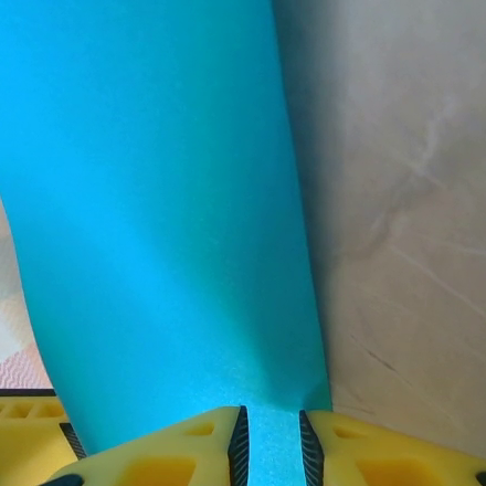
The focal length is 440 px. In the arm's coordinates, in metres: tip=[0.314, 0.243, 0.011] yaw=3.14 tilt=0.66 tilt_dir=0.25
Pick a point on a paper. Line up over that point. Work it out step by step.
Paper: pixel (144, 218)
Spot straight below the gripper: (278, 427)
Error right in the image ≈ -0.032 m
Error up in the image ≈ 0.042 m
Image right, in the arm's axes = (cos(yaw), sin(yaw)) = (cos(3.14), sin(3.14)) = (-1.000, 0.002)
Image up, in the arm's axes = (-sin(yaw), cos(yaw)) = (-0.002, -1.000)
Move = error right × image right + error up × image up = -0.032 × (-1.000, 0.002) + 0.042 × (-0.002, -1.000) = (0.032, -0.042) m
Target = tip + move = (0.314, 0.243) + (0.032, -0.042) = (0.346, 0.201) m
Length of the move = √(0.032² + (-0.042)²) = 0.053 m
Lined up to begin with (within 0.02 m)? 0.053 ≥ 0.02, so no
